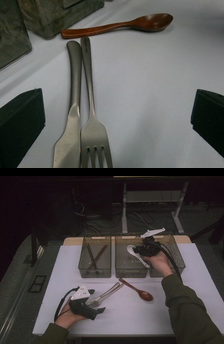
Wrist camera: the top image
Input: Give me the range from the camera to the matte steel knife located at (72, 115). (in centimeters) Leave out the unit.
Output: 14.2
Input: What's the camera's distance to the reddish-brown wooden spoon located at (120, 24) (centimeters)? Leave out the unit.
Output: 23.8
Input: I want to know how far the spot at (88, 110) is from the camera. (in centimeters) Leave out the unit.
Output: 15.1
Input: I need the actual distance from the matte steel knife located at (72, 115) to the reddish-brown wooden spoon located at (120, 24), not the on-screen one. (in centimeters) Leave out the unit.
Output: 16.3
Input: The spot at (165, 80) — depth (centimeters)? Leave out the unit.
Output: 18.8
Input: Could you figure out which of the spot at (125, 75) and the spot at (203, 56) is farther away?
Output: spot at (203, 56)
